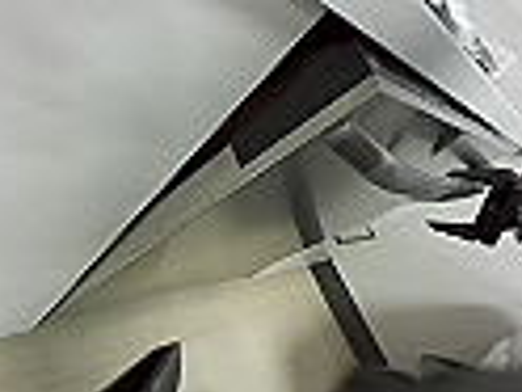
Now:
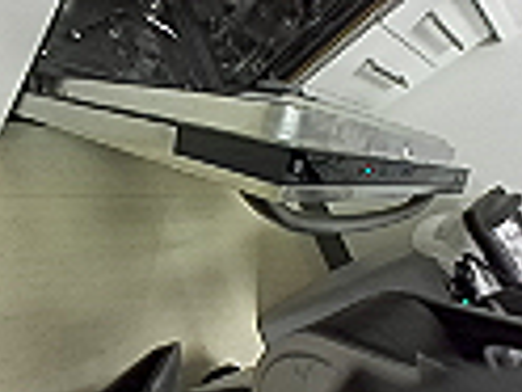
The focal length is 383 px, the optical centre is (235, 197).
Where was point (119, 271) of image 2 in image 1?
[130, 334]
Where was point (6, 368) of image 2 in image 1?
out of view
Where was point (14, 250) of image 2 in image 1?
hidden
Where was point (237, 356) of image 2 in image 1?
out of view
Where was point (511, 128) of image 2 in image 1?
hidden
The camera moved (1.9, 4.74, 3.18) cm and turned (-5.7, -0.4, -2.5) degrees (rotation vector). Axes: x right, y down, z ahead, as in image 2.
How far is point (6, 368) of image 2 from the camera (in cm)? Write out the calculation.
Same point in image 1: out of view, so can't triangulate
Depth by eye ≈ 71.0 cm
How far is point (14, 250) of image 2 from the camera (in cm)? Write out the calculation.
Same point in image 1: hidden, so can't triangulate
Depth by eye ≈ 80.0 cm
